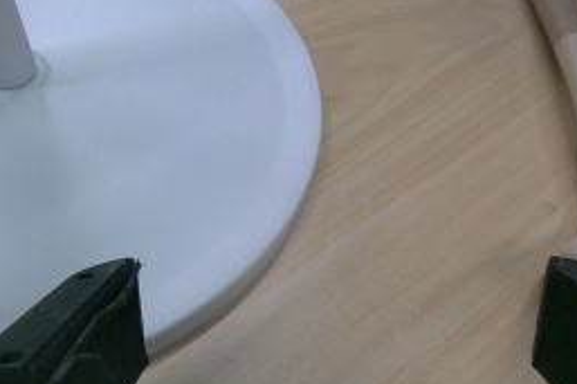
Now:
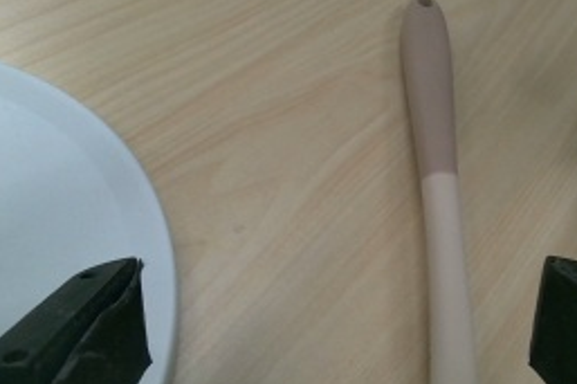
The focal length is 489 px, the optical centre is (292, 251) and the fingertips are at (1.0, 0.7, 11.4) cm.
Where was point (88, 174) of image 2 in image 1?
[250, 27]
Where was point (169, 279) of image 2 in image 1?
[316, 119]
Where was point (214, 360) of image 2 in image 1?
[345, 184]
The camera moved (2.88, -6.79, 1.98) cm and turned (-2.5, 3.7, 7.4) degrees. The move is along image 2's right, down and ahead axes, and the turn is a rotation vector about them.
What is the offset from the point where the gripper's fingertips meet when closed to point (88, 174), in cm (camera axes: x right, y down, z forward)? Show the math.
In image 1: (250, 27)
Lens distortion: small
Corrected for the turn = (250, 27) rotated by (2.5, -3.7, -7.4) degrees = (186, 8)
Shift in y = 8 - 174 = -166 px
Pixels from centre = 8 - 251 = -243 px
Depth = (focal length · move down - pixels from centre · move ahead) / shift = (489 · (-6.79) - (-243) · 1.98) / (-166) = (-3320.31 - (-481.14)) / (-166) = -2839.17 / (-166) = 17.1 cm
Right of the camera = (x - centre x) · depth / focal length = (88 - 292) · 17.1 / 489 = -7.1 cm
Down from the camera = (y - centre y) · depth / focal length = (174 - 251) · 17.1 / 489 = -2.7 cm
Offset = (right, down, depth) - fingertips = (-7.1, -2.7, 17.1) - (1.0, 0.7, 11.4) = (-8.1, -3.4, 5.7) cm
Would closing now pinch that exact spot? no
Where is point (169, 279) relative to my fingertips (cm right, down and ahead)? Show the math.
In image 1: (316, 119)
Lens distortion: small
Corrected for the turn = (316, 119) rotated by (2.5, -3.7, -7.4) degrees = (266, 96)
Shift in y = 96 - 279 = -183 px
Pixels from centre = 96 - 251 = -155 px
Depth = (focal length · move down - pixels from centre · move ahead) / shift = (489 · (-6.79) - (-155) · 1.98) / (-183) = (-3320.31 - (-306.9)) / (-183) = -3013.41 / (-183) = 16.5 cm
Right of the camera = (x - centre x) · depth / focal length = (169 - 292) · 16.5 / 489 = -4.2 cm
Down from the camera = (y - centre y) · depth / focal length = (279 - 251) · 16.5 / 489 = 0.9 cm
Offset = (right, down, depth) - fingertips = (-4.2, 0.9, 16.5) - (1.0, 0.7, 11.4) = (-5.2, 0.2, 5.1) cm
Would closing now pinch that exact spot? no
